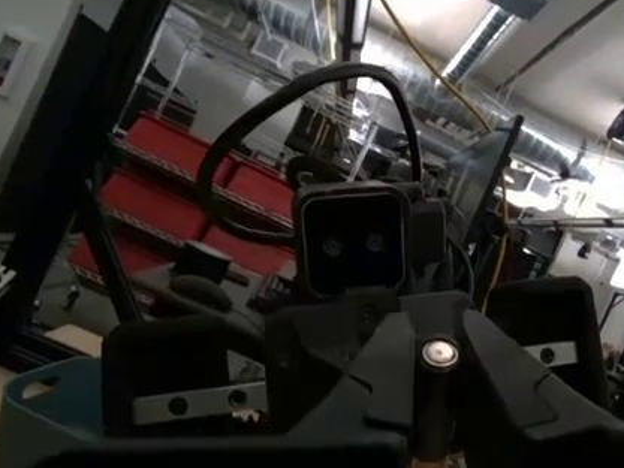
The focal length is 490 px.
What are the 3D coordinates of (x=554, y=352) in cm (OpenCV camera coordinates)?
(9.7, 4.8, 18.3)

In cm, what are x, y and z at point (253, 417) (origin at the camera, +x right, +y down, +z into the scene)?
(-2.0, 6.5, 17.3)

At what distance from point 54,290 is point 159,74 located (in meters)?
1.918

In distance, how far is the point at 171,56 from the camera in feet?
13.687

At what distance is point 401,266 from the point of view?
0.681ft

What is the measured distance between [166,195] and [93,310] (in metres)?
0.786

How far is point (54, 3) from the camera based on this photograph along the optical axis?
4554mm

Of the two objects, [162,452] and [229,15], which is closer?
[162,452]

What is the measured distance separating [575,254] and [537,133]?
1.497 m

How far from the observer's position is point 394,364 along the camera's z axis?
7.7 centimetres

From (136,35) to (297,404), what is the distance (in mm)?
548

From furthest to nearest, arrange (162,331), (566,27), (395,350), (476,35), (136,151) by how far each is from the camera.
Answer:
(476,35), (566,27), (136,151), (162,331), (395,350)

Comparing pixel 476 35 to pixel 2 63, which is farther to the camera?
pixel 2 63

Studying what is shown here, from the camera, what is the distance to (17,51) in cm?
452.1

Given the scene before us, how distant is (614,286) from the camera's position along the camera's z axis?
478.4cm

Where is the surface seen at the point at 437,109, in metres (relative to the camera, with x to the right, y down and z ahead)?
(1.162, -1.142, 4.404)

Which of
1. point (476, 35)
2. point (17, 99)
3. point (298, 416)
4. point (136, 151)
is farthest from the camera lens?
point (17, 99)

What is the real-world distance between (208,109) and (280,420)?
4156 mm

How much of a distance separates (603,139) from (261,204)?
11.294 ft

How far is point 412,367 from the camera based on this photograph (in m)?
0.076

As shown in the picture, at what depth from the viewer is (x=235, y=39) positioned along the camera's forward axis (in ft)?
14.939

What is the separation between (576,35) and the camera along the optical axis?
127.57 inches

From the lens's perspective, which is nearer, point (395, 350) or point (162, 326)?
point (395, 350)
